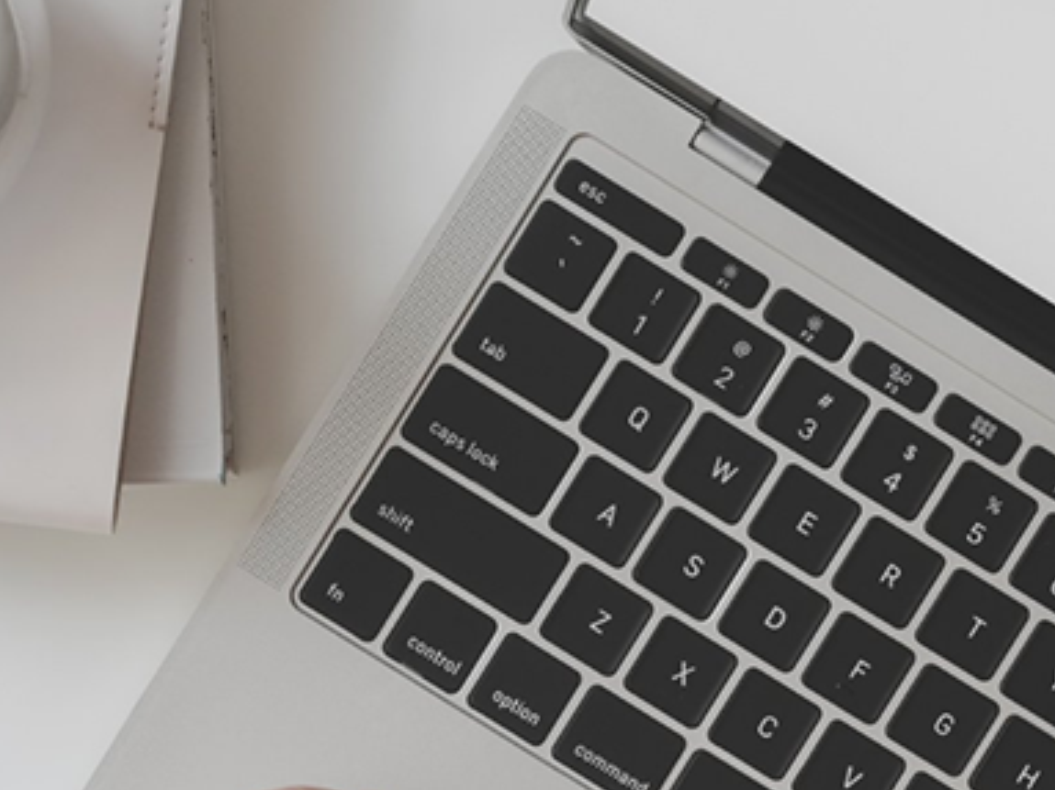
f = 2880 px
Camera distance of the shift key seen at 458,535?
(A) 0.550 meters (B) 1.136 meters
A
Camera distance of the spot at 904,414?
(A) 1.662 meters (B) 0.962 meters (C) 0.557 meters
C
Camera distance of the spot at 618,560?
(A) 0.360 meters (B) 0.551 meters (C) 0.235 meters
B
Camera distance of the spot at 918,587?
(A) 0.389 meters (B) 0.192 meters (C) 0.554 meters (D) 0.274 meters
C
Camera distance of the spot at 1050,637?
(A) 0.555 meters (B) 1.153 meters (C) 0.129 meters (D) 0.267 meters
A
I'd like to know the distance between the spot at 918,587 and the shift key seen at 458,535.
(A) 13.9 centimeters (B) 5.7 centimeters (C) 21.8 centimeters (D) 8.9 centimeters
D
